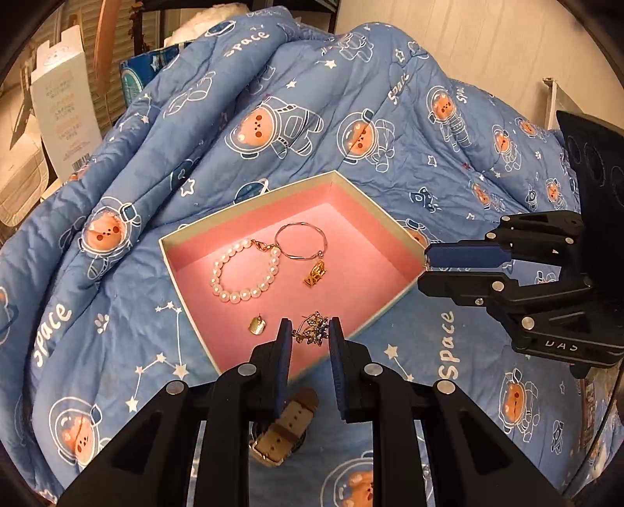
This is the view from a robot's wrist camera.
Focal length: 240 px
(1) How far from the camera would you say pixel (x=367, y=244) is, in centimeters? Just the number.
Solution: 27
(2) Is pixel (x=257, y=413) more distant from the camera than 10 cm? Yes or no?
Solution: no
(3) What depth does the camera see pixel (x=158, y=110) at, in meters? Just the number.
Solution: 0.23
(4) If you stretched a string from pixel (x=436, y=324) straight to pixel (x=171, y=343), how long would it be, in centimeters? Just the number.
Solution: 25
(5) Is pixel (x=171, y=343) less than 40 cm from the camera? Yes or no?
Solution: yes
